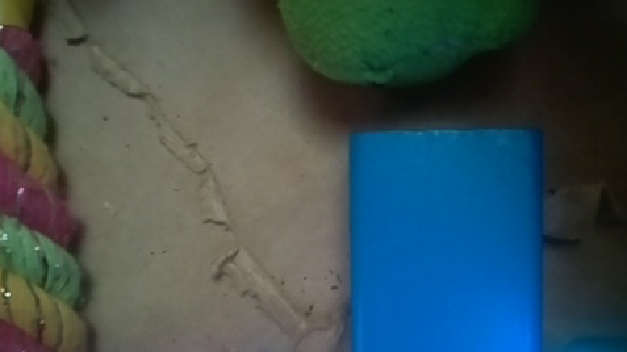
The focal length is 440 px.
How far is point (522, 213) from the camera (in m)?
0.07
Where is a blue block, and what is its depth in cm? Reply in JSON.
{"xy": [446, 202], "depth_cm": 7.2}
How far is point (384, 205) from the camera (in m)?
0.07
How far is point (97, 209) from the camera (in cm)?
8.9
